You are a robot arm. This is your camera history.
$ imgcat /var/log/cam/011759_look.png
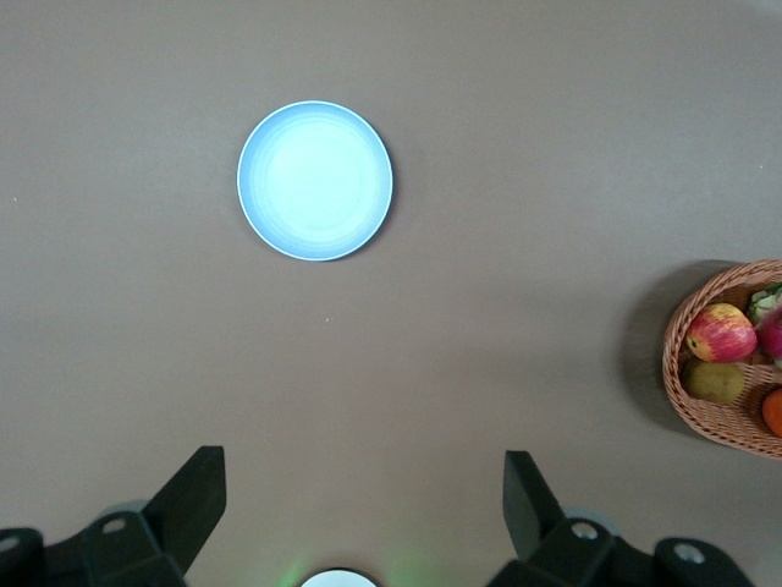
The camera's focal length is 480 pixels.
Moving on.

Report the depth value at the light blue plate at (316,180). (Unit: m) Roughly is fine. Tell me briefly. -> The light blue plate at (316,180) sits 0.62 m from the camera.
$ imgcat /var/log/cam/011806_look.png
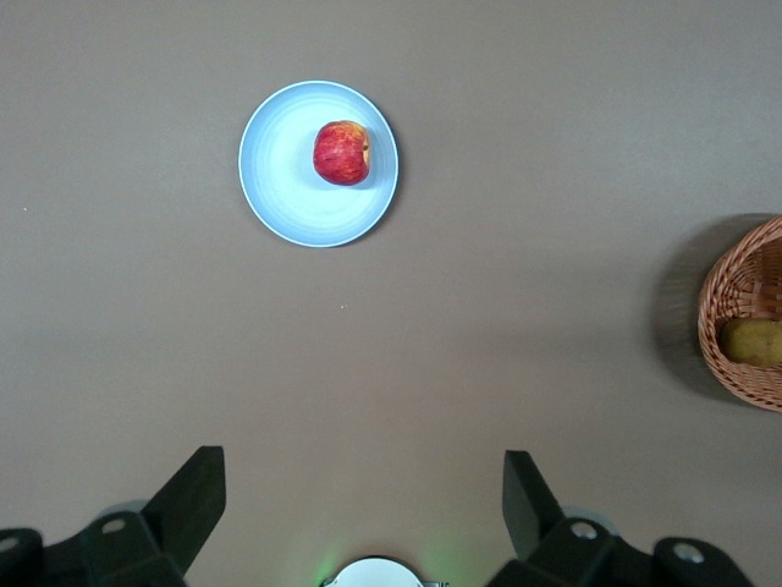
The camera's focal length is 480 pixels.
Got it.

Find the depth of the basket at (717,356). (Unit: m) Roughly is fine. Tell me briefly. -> The camera sees the basket at (717,356) at a depth of 0.56 m.
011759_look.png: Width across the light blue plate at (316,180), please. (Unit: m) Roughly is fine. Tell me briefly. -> The breadth of the light blue plate at (316,180) is about 0.20 m.
